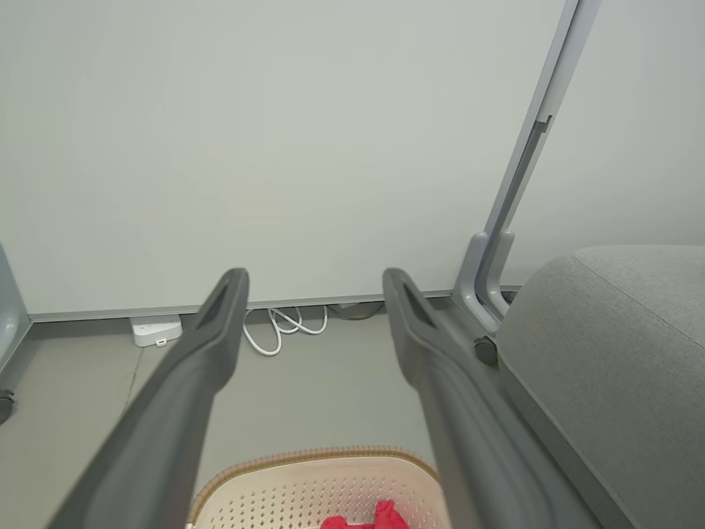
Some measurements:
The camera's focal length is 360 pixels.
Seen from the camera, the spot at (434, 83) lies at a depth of 24.3 inches.
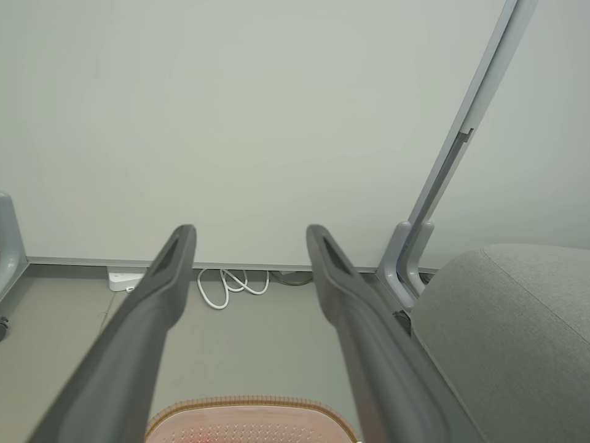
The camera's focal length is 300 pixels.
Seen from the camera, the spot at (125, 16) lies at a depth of 17.6 inches.
